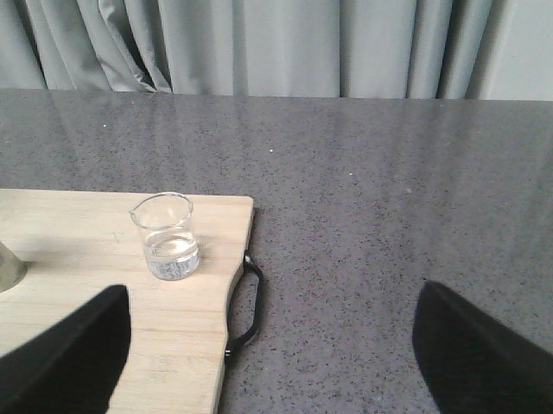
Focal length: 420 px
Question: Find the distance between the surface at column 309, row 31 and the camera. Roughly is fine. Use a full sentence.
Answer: Seen from the camera, the surface at column 309, row 31 lies at a depth of 67cm.

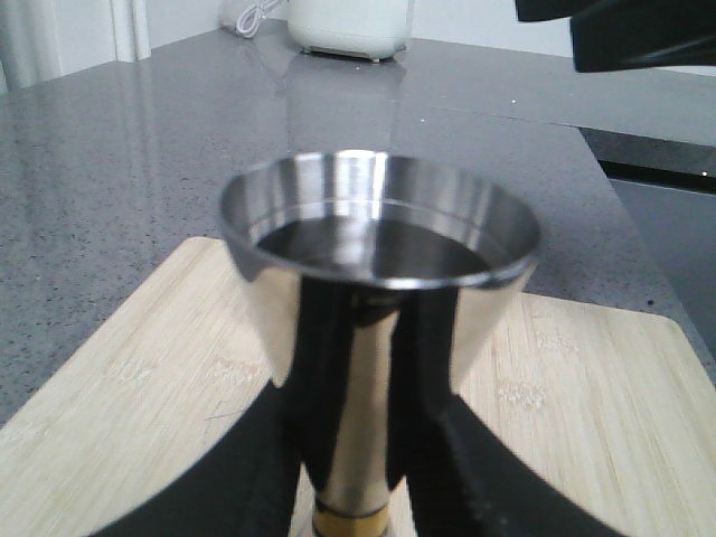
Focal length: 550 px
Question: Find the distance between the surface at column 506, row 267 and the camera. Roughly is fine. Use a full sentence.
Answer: Seen from the camera, the surface at column 506, row 267 lies at a depth of 7cm.

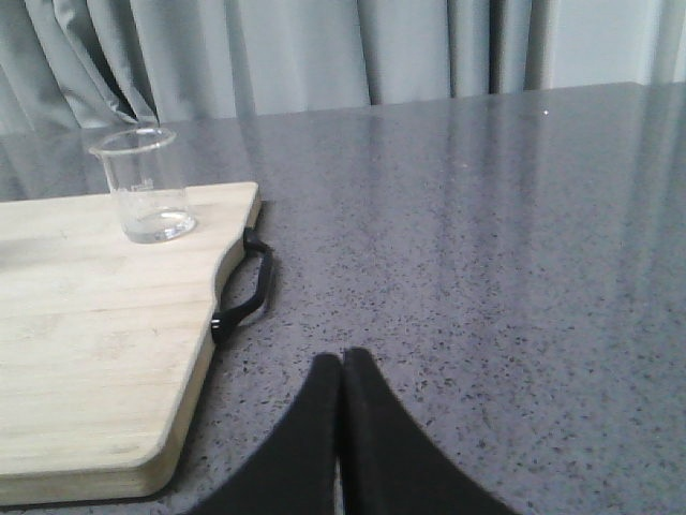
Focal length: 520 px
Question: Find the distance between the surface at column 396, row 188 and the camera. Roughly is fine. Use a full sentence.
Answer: Seen from the camera, the surface at column 396, row 188 lies at a depth of 43cm.

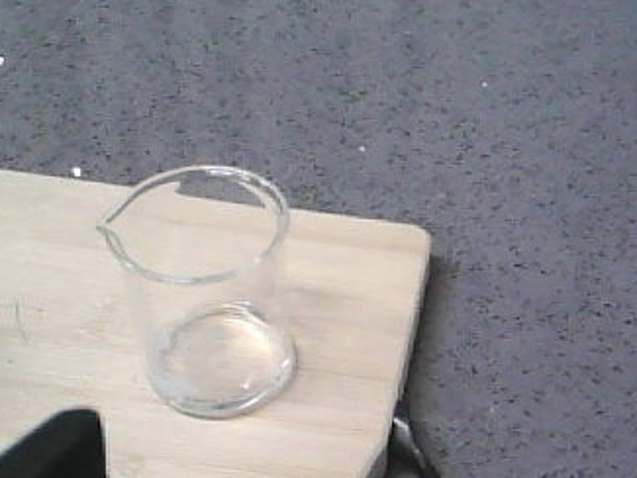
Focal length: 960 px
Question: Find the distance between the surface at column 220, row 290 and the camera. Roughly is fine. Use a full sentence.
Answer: Seen from the camera, the surface at column 220, row 290 lies at a depth of 26cm.

